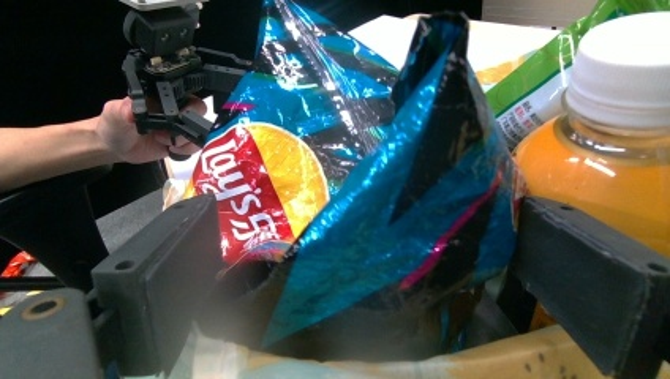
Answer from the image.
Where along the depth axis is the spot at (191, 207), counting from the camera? 84 millimeters.
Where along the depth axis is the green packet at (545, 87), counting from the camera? 116 millimeters.
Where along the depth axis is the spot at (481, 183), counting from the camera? 77 millimeters.
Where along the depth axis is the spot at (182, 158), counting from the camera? 342 millimeters.
